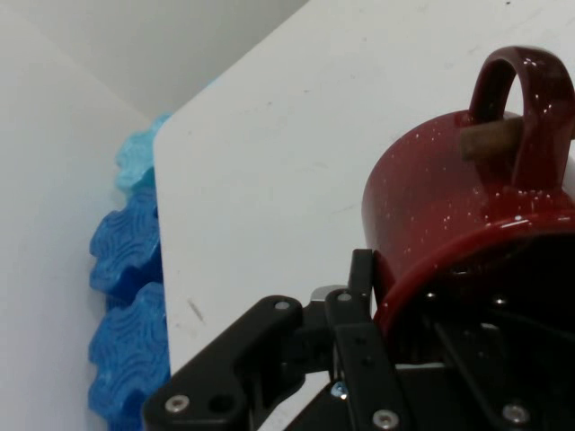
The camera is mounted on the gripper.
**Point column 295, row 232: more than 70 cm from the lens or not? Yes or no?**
no

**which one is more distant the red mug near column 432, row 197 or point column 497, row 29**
point column 497, row 29

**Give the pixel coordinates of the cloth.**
not in frame

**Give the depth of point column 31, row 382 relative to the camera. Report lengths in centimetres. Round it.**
52 cm

